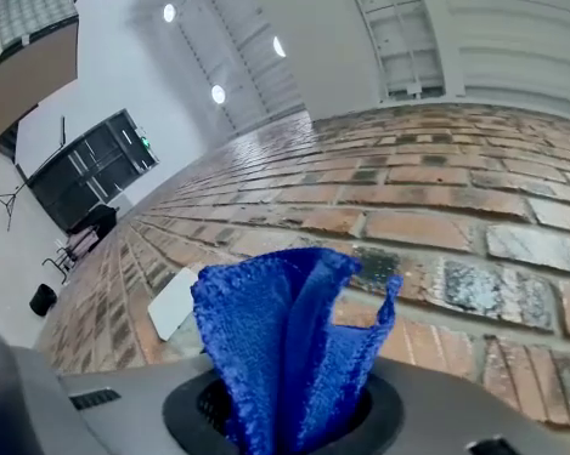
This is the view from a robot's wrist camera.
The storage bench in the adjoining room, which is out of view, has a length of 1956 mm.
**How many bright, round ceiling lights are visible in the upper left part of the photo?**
Three lights

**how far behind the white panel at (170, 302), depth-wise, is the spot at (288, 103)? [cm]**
330.1 centimetres

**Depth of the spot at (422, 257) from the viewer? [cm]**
13.2 centimetres

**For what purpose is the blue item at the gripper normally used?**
It is normally used for wiping or drying surfaces.

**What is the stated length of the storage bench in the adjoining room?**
1956 mm

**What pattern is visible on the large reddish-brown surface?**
It shows a pattern of rectangular bricks separated by mortar lines.

